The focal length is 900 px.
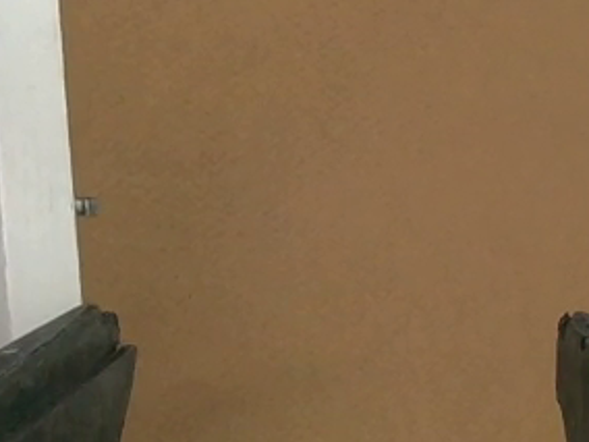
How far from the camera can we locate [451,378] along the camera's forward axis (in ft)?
0.94

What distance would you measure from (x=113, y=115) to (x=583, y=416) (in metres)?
0.15

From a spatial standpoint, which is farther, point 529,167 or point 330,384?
point 529,167

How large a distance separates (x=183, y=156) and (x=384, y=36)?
0.272 feet

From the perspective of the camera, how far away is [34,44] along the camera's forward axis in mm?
224

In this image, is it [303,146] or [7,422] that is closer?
[7,422]

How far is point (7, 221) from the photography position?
21.5 cm

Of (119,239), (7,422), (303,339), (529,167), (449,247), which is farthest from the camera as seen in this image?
(529,167)

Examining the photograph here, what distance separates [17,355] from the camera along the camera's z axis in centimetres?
11.8

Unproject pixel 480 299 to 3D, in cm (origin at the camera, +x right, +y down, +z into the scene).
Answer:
(6.2, 2.6, 29.5)

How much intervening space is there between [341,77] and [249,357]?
89mm

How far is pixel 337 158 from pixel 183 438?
0.09 meters

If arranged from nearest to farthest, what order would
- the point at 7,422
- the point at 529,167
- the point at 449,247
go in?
the point at 7,422, the point at 449,247, the point at 529,167

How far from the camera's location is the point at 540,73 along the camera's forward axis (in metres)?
0.32

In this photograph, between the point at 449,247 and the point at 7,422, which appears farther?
the point at 449,247

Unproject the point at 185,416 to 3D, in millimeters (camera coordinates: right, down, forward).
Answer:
(-28, 51, 236)

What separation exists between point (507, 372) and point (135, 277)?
13.6 centimetres

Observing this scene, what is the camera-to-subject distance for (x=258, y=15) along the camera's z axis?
0.26 metres

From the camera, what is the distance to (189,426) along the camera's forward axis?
0.774 feet

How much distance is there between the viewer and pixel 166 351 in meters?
0.23

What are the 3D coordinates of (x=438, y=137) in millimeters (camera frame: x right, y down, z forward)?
(48, -27, 293)

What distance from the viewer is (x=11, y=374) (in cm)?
11.2

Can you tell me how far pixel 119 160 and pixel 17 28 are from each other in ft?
0.13
